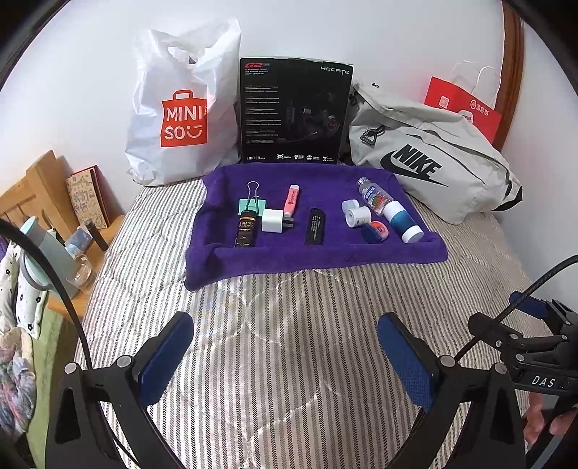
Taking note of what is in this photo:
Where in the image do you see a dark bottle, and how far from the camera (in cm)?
[246, 228], 30.4 cm

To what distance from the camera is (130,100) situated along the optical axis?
0.35 m

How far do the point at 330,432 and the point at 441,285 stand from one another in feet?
0.85

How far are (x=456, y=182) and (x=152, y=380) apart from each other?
1.569 ft

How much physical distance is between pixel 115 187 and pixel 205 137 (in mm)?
446

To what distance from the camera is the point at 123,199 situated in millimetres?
569

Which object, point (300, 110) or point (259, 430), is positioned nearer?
point (259, 430)

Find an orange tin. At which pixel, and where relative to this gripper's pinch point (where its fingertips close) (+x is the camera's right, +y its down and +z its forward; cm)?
(376, 231), offset (13.2, -6.3, 17.3)

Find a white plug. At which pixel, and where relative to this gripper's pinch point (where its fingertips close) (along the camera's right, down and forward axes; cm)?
[272, 220], offset (-1.7, -7.6, 17.1)

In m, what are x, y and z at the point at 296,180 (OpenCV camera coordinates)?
(0.019, -0.129, 0.397)

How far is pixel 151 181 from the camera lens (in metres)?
0.38

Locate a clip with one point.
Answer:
(249, 202)

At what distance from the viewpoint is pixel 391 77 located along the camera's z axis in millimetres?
359

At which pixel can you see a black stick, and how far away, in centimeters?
[315, 226], 31.4 centimeters

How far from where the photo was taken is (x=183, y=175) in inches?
15.25

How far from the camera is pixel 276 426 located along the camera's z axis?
16.2 centimetres

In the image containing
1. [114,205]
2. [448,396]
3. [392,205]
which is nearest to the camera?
[448,396]

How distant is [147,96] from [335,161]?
412 mm

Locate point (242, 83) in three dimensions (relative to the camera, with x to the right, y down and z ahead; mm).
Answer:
(-78, -306, 314)

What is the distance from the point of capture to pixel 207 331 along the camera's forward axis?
0.739ft

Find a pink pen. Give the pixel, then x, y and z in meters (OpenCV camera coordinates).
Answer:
[292,200], at (0.010, -0.081, 0.351)

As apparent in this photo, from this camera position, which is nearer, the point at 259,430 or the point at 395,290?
the point at 259,430

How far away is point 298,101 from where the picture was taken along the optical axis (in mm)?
352
